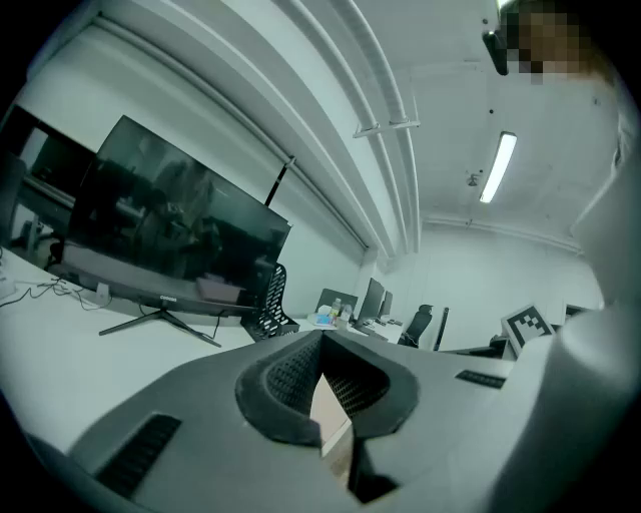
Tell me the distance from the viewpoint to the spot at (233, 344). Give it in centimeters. 40.9 centimeters
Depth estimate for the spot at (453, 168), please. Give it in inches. 66.3 inches
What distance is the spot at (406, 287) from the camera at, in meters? 2.721 meters
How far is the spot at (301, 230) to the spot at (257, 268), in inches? 29.5 inches
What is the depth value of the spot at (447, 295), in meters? 2.266 meters
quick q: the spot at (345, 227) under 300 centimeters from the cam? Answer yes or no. yes
